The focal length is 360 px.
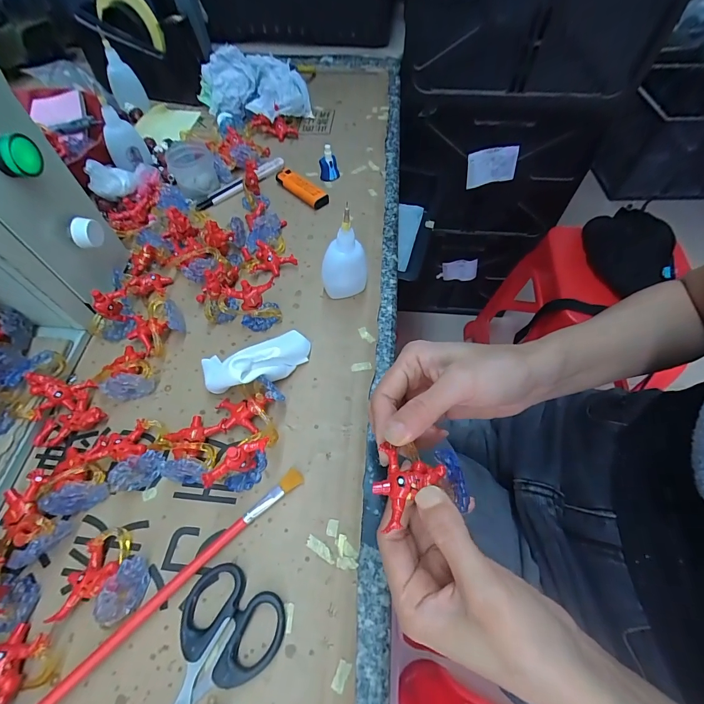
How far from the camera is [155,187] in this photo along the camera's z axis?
457mm

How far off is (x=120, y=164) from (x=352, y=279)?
1.228 feet

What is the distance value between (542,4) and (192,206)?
629 mm

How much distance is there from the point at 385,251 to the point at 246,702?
39.9cm

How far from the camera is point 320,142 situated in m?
0.530

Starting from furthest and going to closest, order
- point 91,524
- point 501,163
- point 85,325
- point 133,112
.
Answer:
point 501,163
point 133,112
point 85,325
point 91,524

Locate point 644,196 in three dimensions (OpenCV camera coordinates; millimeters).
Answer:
(1293, -690, 1590)

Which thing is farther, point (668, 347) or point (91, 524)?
point (668, 347)

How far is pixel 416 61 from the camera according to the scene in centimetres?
65.6

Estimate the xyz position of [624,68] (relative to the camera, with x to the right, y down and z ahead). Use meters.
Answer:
(0.489, -0.510, 0.645)

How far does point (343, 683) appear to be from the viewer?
0.718 feet

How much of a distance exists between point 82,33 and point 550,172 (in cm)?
92.5

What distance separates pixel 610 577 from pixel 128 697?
349mm

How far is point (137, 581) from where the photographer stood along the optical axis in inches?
9.46

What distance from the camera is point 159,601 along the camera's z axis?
0.235m

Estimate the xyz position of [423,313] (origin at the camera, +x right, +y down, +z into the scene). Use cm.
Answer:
(25.1, -13.6, 126.2)

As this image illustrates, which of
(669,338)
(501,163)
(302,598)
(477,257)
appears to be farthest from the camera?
(477,257)

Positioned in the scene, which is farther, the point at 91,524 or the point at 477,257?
the point at 477,257

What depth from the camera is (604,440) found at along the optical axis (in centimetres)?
33.5

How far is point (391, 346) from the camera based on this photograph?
1.155ft

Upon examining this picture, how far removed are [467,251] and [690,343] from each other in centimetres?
75.5

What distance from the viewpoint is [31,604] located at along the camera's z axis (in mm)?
239
